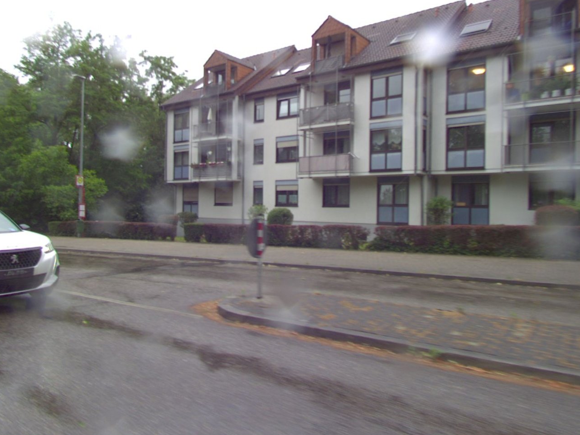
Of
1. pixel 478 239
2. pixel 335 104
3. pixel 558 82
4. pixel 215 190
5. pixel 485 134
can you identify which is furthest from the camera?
pixel 215 190

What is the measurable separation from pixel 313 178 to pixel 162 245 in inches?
459

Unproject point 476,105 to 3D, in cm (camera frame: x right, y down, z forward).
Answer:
(869, -515, 2222)

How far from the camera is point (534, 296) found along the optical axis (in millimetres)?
14049

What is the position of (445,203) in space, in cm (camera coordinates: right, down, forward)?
(729, -65, 2235)

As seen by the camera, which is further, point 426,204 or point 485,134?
point 485,134

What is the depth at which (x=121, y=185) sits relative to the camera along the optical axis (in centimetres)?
4014

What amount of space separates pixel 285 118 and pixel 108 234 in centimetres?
1262

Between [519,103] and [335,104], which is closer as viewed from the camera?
[519,103]

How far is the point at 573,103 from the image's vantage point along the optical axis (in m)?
20.3

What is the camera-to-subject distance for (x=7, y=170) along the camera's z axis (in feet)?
112

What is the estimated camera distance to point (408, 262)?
1225 cm

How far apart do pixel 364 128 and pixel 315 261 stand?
1307cm

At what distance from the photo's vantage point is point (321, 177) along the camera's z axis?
26.8m

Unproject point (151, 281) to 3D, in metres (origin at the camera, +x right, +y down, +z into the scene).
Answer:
(-6.80, 3.02, 21.61)

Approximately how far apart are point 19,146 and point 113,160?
774cm

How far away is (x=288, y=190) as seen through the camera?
28.3 metres

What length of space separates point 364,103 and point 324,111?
7.18 feet

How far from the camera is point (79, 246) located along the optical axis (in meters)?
17.9

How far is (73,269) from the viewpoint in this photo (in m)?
10.5

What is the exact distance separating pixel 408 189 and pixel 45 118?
84.1ft

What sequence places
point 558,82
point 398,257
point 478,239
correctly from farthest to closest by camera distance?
point 558,82 → point 478,239 → point 398,257

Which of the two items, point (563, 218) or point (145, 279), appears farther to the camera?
point (145, 279)
